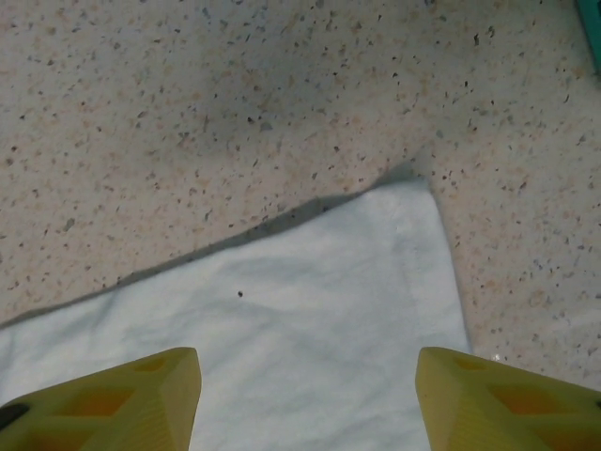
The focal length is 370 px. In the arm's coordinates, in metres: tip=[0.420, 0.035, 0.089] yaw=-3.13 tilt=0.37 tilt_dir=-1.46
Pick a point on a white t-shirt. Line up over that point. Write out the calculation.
White t-shirt: at (310, 328)
Where the gripper would land: (313, 291)
Error right in the image ≈ -0.001 m
Error up in the image ≈ -0.018 m
Image right, in the arm's axes = (cos(yaw), sin(yaw)) = (cos(-3.13), sin(-3.13)) = (-1.000, -0.012)
Image up, in the arm's axes = (-sin(yaw), cos(yaw)) = (0.012, -1.000)
Move = error right × image right + error up × image up = -0.001 × (-1.000, -0.012) + (-0.018) × (0.012, -1.000) = (0.001, 0.018) m
Goal = tip + move = (0.420, 0.035) + (0.001, 0.018) = (0.421, 0.053) m
Distance to move = √(0.001² + 0.018²) = 0.018 m
Already lined up (within 0.02 m)? 0.018 < 0.02, so yes
